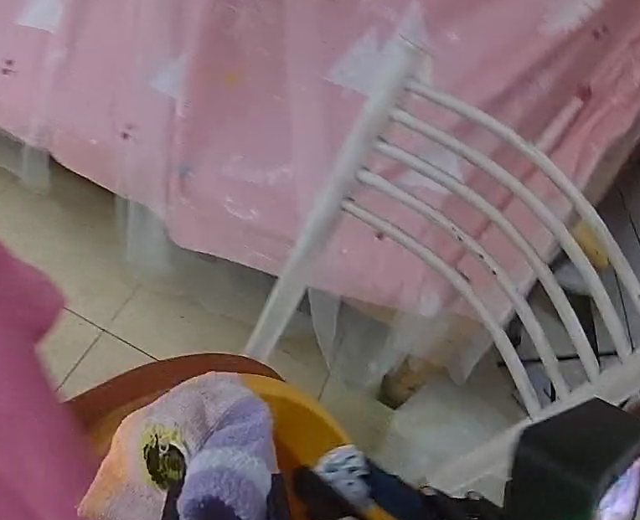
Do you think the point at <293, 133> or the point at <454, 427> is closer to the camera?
The point at <293, 133>.
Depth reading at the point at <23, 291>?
30.6 cm.
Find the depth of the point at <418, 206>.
48.8 cm.
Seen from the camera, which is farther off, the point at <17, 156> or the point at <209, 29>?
The point at <17, 156>.
